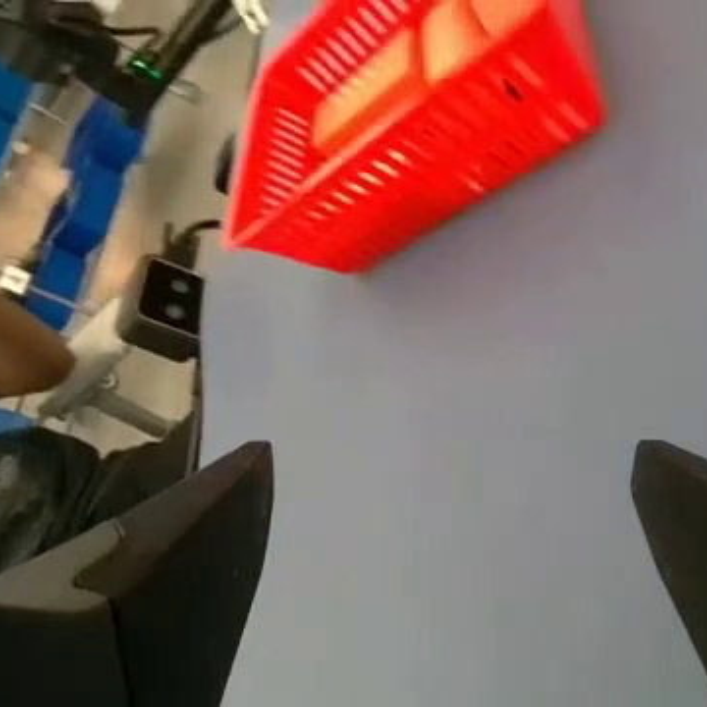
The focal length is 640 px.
Question: The red tray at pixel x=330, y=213 - right of the hand or not? (yes/no)
Answer: no

Question: Robot self-check: advance 6.7 cm in gripper direction; still short of the red tray? (yes/no)
Answer: yes

Question: In the tool frame, what's the up-or-down component of the offset to the red tray from the tool axis? In centimetres, please. Reply in plain English.
Answer: In the wrist camera image, the vertical offset of the red tray from the gripper's pointing line is 2.4 cm up.

